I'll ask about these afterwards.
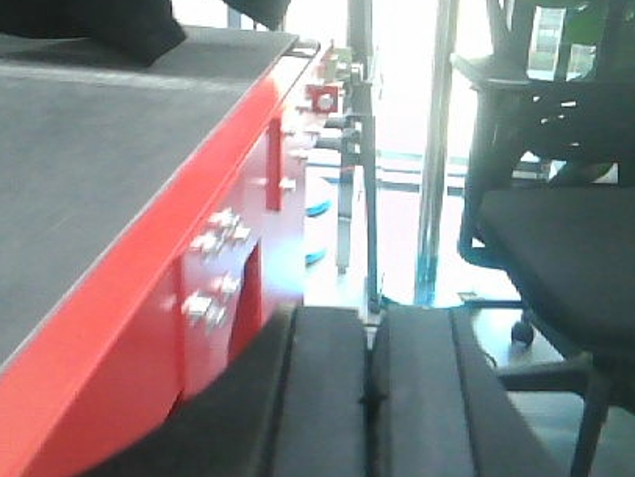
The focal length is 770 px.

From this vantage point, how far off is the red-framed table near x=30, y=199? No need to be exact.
I'd estimate 46 centimeters.

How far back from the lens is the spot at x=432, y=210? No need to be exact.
Looks like 168 centimeters.

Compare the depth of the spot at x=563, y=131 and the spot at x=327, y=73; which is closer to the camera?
It's the spot at x=327, y=73.

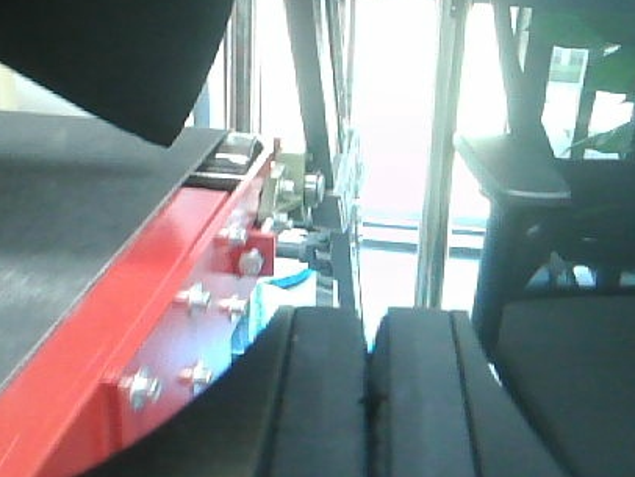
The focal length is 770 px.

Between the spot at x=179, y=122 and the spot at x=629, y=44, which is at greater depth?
The spot at x=629, y=44.

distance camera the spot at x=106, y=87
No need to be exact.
Maybe 46 centimeters.

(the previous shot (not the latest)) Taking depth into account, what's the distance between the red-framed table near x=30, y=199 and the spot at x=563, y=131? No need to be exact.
About 108 centimeters, straight-line.

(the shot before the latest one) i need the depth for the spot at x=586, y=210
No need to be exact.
The camera is 126 centimeters from the spot at x=586, y=210.

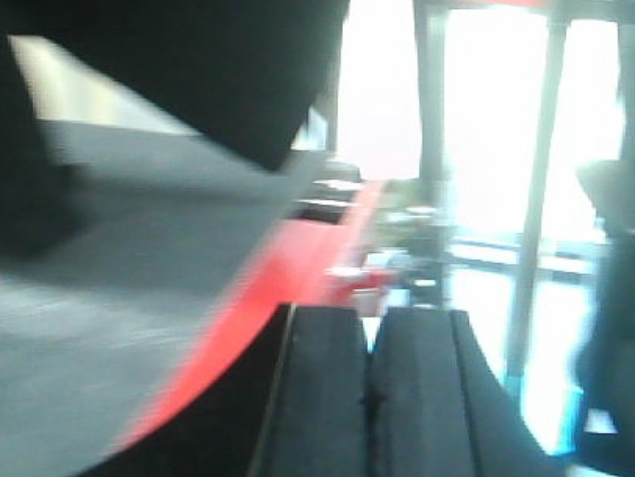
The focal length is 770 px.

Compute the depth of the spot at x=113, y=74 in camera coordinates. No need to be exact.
44 centimeters from the camera.

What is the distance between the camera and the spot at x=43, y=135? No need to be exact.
It's about 41 centimeters away.

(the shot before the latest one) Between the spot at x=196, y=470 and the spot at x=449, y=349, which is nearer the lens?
That's the spot at x=196, y=470.

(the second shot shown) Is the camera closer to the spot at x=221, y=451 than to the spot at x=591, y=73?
yes

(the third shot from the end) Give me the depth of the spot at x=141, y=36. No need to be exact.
Around 73 centimeters.

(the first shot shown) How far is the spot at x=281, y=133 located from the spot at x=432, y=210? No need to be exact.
It's about 105 centimeters.

